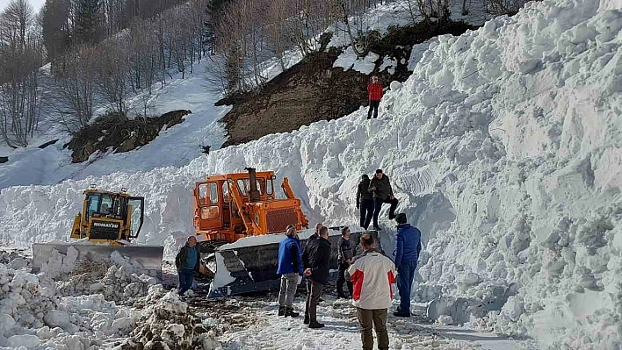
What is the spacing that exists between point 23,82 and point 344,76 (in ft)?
96.9

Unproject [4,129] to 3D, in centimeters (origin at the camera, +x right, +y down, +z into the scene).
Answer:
(-2355, -351, 3997)

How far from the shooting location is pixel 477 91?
38.5 feet

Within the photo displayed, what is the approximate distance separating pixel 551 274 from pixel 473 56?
6.99m

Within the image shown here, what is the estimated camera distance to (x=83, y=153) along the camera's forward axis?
110 ft

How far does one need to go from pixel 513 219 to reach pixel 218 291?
5.25 m

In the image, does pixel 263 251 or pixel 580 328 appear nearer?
pixel 580 328

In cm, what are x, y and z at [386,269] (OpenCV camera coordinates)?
(84, 104, 572)

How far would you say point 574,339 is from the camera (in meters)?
5.66

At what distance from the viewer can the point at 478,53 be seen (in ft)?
40.1

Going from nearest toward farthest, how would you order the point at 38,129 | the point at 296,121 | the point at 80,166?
the point at 296,121, the point at 80,166, the point at 38,129

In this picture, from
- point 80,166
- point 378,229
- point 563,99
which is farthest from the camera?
point 80,166

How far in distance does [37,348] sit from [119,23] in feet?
195

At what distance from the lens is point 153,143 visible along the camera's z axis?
101 ft

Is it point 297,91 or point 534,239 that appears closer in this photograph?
point 534,239

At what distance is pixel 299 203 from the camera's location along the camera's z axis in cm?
1162

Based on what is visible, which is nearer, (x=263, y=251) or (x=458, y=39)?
(x=263, y=251)

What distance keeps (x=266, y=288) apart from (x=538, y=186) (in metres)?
5.05

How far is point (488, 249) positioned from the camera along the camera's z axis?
8328mm

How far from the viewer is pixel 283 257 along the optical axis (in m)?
7.89

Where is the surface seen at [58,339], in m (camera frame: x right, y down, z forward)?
(-2.94, 1.92, 6.05)

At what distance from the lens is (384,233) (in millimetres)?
11164

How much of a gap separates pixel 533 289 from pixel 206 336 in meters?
4.32
